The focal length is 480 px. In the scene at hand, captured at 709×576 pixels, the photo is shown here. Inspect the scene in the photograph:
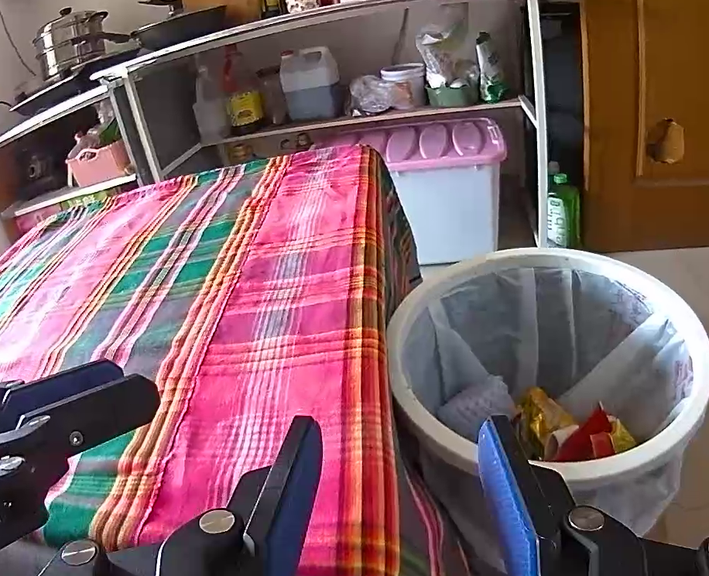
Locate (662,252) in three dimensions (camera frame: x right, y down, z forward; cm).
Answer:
(86.5, -11.1, 114.1)

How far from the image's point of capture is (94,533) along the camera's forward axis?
7.30 inches

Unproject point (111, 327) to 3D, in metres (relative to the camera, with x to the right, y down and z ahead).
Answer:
(-0.204, 0.031, 0.361)

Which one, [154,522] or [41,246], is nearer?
[154,522]

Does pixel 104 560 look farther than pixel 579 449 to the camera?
No

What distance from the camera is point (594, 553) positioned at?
0.199 ft

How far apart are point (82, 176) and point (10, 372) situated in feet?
3.54

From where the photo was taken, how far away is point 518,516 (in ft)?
0.25

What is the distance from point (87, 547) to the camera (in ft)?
0.22

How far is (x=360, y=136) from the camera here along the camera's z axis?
134.6cm

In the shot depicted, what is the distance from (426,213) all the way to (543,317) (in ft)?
2.58

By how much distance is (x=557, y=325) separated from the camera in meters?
0.42

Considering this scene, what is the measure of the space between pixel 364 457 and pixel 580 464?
0.388 feet

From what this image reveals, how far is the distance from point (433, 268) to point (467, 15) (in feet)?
2.28

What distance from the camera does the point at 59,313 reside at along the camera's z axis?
1.331 ft

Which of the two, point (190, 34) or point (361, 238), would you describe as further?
point (190, 34)

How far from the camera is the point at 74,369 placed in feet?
0.55

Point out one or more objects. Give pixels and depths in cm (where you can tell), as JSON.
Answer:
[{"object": "plaid-covered table", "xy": [260, 317], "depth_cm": 32.7}, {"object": "white trash bin", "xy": [554, 263], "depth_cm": 40.1}, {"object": "wooden door", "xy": [693, 23], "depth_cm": 79.8}, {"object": "collected trash", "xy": [577, 426]}]
